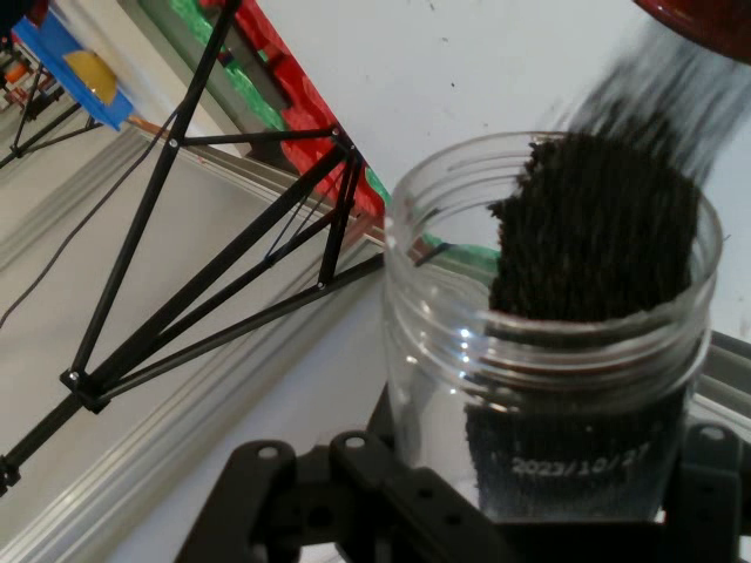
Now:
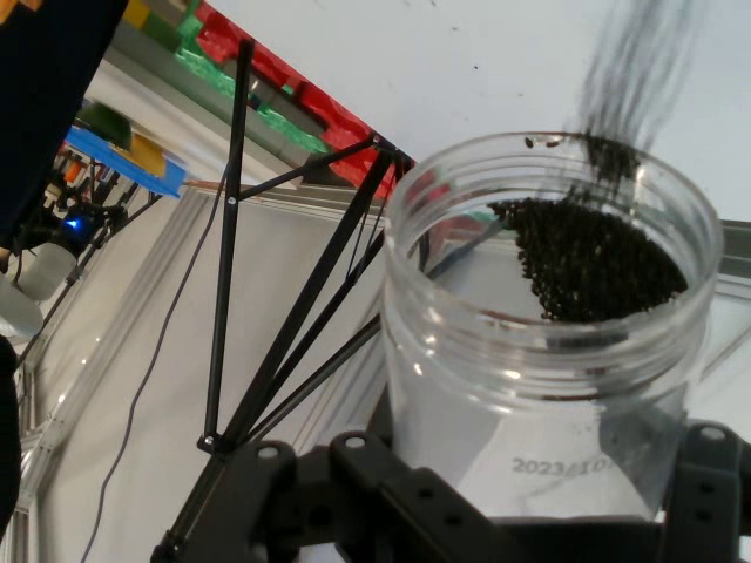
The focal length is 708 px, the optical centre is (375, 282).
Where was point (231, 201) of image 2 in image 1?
[172, 143]
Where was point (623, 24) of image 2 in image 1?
[601, 83]
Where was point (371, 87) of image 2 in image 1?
[347, 74]
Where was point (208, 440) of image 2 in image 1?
[73, 375]
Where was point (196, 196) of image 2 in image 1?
[137, 137]
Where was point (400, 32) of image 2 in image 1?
[393, 27]
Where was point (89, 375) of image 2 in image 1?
out of view
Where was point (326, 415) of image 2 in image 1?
[202, 387]
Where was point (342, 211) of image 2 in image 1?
[277, 194]
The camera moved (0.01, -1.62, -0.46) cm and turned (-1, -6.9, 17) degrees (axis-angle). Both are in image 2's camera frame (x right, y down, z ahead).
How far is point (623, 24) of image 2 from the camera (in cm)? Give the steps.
Match in image 1: (601, 83)
Lens distortion: small
Corrected for the turn = (601, 83) rotated by (1, 6.9, -17) degrees = (625, -12)
Parallax in y = -12 - 24 = -36 px
Pixels from centre = -12 - 282 = -294 px
Depth = (focal length * move down - pixels from centre * move ahead) / parallax = (708 * (-1.62) - (-294) * (-0.46)) / (-36) = (-1146.96 - 135.24) / (-36) = -1282.2 / (-36) = 35.6 cm
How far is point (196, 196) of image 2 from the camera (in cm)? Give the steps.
Match in image 1: (137, 137)
Lens distortion: small
Corrected for the turn = (137, 137) rotated by (1, 6.9, -17) degrees = (195, 191)
Parallax in y = 191 - 196 = -5 px, too small to triangulate
Depth by eye ~ 257.4 cm
